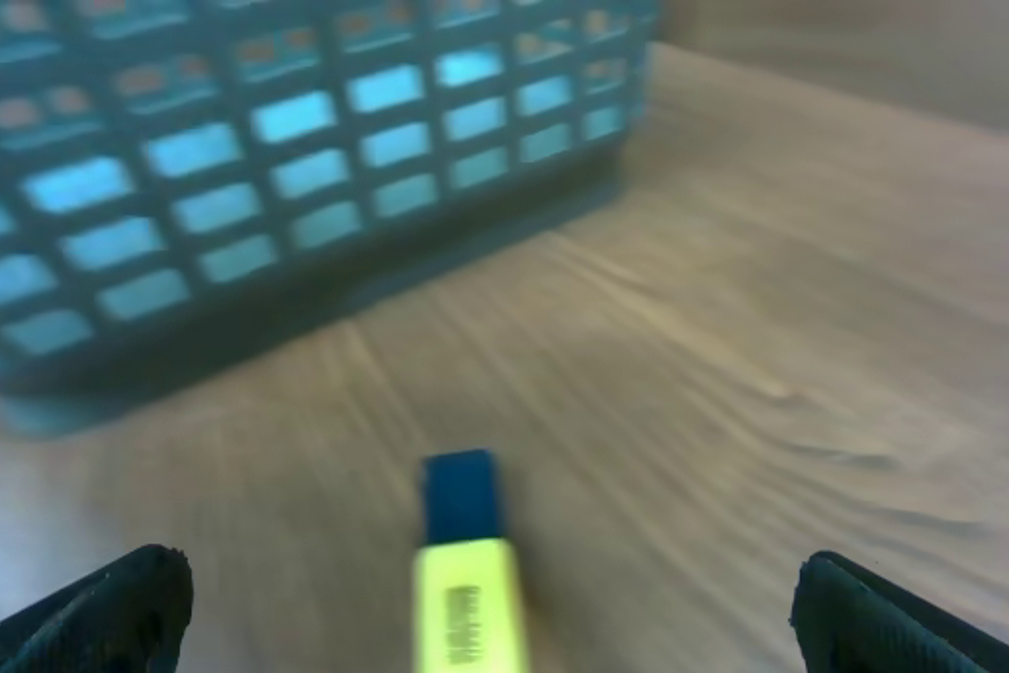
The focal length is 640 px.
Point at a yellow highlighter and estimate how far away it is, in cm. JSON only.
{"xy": [468, 597], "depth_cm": 16.4}
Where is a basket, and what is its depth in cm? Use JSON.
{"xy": [155, 155], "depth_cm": 20.5}
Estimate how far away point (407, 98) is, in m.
0.242
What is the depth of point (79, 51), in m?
0.180
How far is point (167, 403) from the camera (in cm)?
26.4
